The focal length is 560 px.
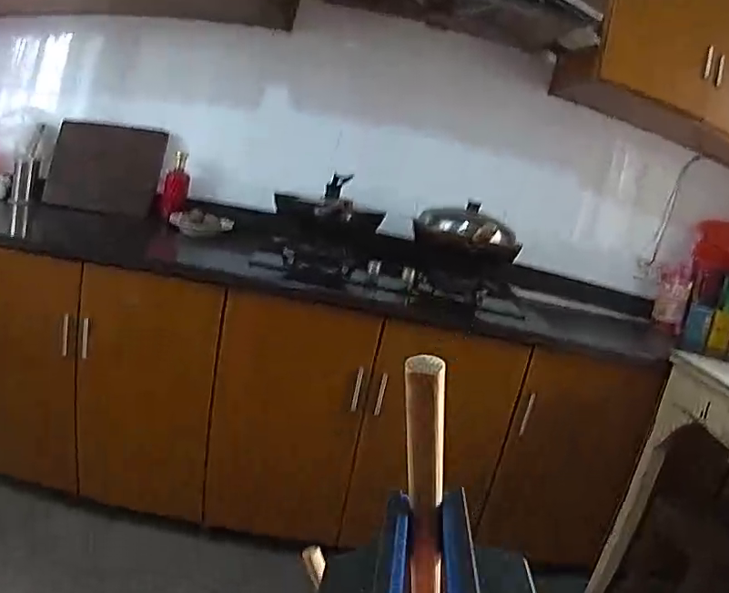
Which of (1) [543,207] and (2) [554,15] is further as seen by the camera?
(1) [543,207]

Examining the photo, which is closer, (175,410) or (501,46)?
(175,410)

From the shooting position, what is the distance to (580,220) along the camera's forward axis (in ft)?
6.031

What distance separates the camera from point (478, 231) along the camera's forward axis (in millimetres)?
1467

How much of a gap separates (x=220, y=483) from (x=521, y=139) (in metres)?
1.408

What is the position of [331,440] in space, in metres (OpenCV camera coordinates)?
(-0.085, 0.355, 1.366)

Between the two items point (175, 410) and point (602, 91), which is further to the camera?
point (602, 91)

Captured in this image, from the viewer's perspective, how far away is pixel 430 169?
5.882 feet

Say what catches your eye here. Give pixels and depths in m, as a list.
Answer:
- wooden chopstick (423, 447): 0.106 m

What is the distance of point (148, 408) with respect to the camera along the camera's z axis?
1328mm

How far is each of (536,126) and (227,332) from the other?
47.51 inches

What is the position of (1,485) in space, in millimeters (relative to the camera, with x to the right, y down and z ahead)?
(-1123, 521, 1376)

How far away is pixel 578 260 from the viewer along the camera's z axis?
1.862 meters

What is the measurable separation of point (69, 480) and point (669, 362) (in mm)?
1697

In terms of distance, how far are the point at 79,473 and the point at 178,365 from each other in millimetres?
465

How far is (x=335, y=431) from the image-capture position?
4.465 feet

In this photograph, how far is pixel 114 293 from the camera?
1.264 m

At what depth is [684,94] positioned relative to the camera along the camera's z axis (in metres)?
1.403
